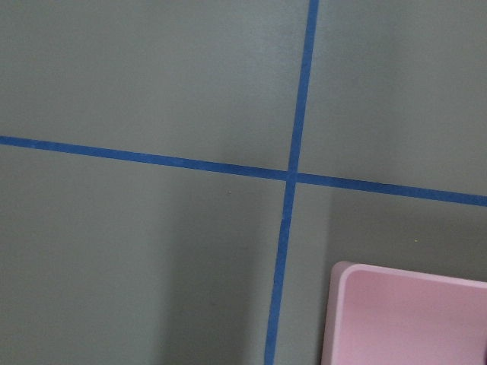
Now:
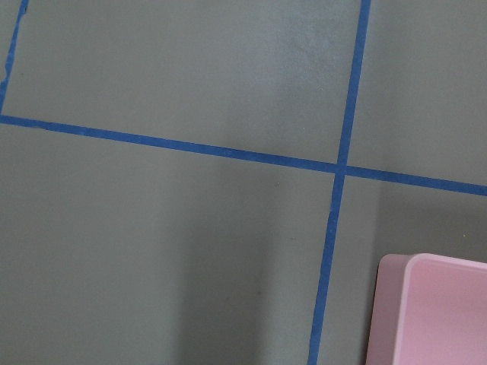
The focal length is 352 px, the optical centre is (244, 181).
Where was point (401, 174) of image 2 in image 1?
[351, 180]
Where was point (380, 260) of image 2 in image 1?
[332, 267]
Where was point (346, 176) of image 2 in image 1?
[297, 184]
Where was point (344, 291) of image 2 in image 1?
[297, 299]
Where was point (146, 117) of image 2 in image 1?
[97, 129]
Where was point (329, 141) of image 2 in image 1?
[280, 148]
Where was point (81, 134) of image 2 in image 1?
[33, 147]
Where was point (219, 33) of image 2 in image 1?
[169, 42]
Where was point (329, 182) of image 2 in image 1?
[281, 190]
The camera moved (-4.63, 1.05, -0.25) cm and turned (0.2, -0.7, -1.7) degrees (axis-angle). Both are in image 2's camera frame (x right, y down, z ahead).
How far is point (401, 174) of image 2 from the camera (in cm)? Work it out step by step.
Same point in image 1: (351, 180)
Lens distortion: small
Without the rotation = (351, 180) rotated by (-0.2, 0.7, 1.7) degrees = (356, 184)
Parallax in x = 356 − 401 = -45 px
Pixels from centre = 356 − 244 = 112 px
Depth = (focal length × move right − pixels from centre × move ahead) / parallax = (352 × (-4.63) − 112 × (-0.25)) / (-45) = (-1629.76 − (-28)) / (-45) = -1601.76 / (-45) = 35.6 cm
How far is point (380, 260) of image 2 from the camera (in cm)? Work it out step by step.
Same point in image 1: (332, 267)
Lens distortion: small
Without the rotation = (332, 267) rotated by (-0.2, 0.7, 1.7) degrees = (334, 271)
Parallax in x = 334 − 380 = -46 px
Pixels from centre = 334 − 244 = 90 px
Depth = (focal length × move right − pixels from centre × move ahead) / parallax = (352 × (-4.63) − 90 × (-0.25)) / (-46) = (-1629.76 − (-22.5)) / (-46) = -1607.26 / (-46) = 34.9 cm
